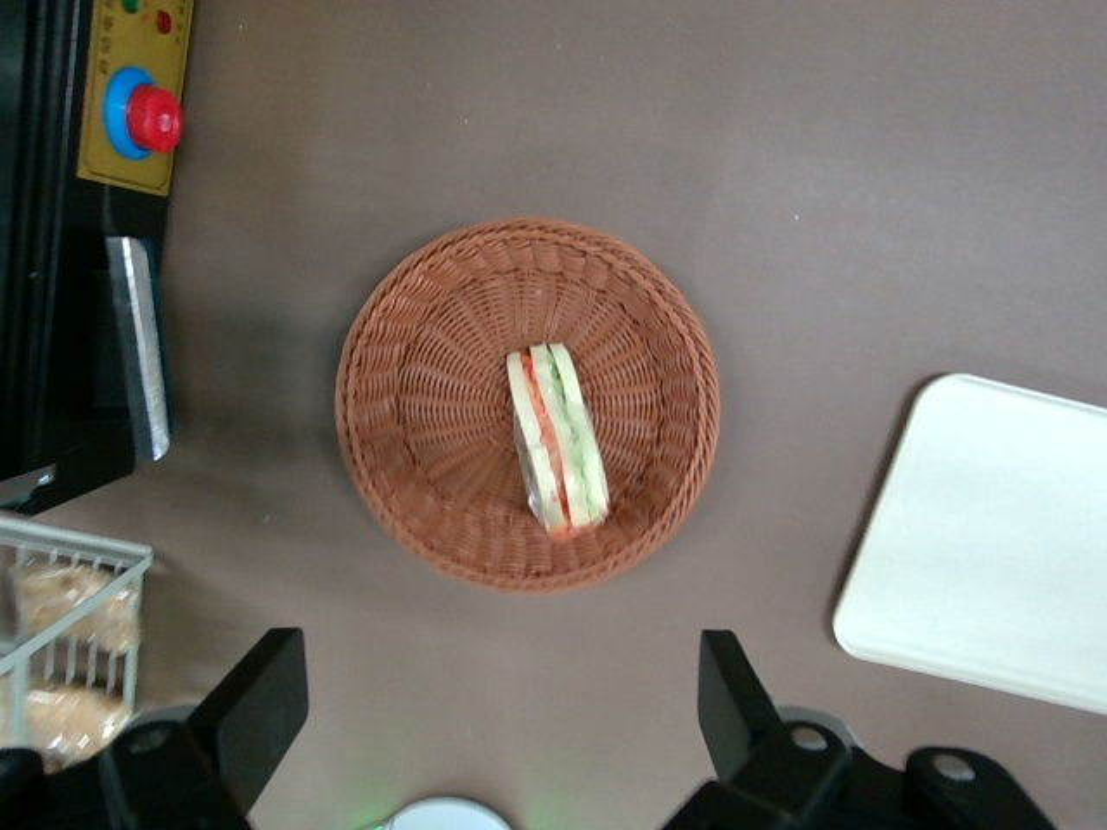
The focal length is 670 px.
How wide does the basket seen at (493, 289) measure?
About 0.289 m.
How wide does the hand have to open to take the sandwich?
About 0.056 m.
